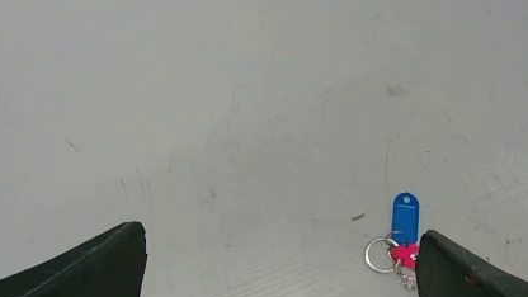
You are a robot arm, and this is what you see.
Looking at the gripper, is the pink key off to its left or its right? Format: JSON -> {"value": "right"}
Compute the depth of the pink key in camera coordinates. Measure in inches. Round it. Format: JSON -> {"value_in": 16}
